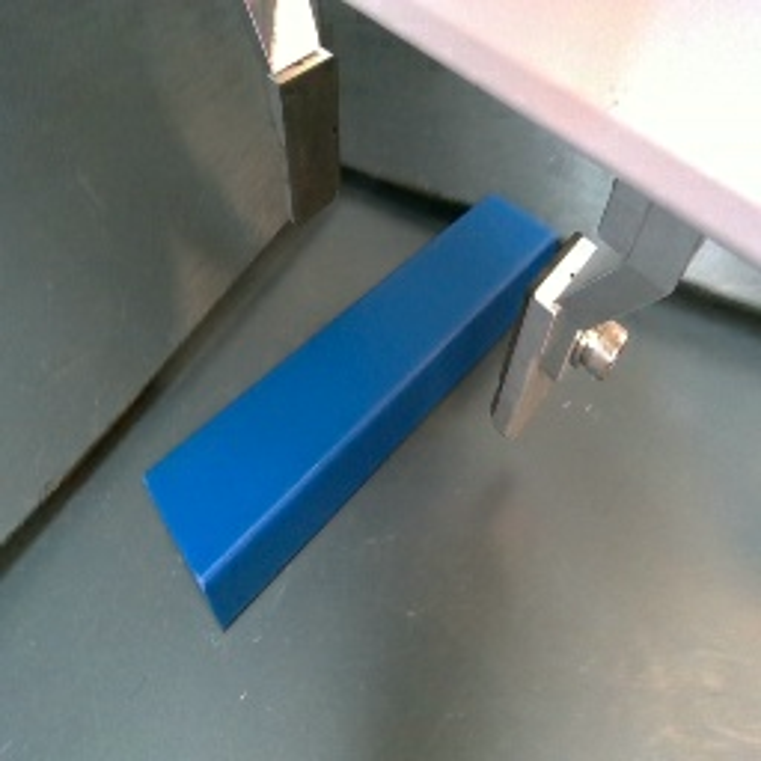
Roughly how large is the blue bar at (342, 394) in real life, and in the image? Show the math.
True size ≈ 14.5 cm
Edge pixels: (184, 552), (521, 216)
Size in pixels = sqrt((521 - 184)^2 + (552 - 216)^2) = 476 px
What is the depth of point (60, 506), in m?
0.138
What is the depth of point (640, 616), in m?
0.121
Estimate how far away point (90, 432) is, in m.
0.140
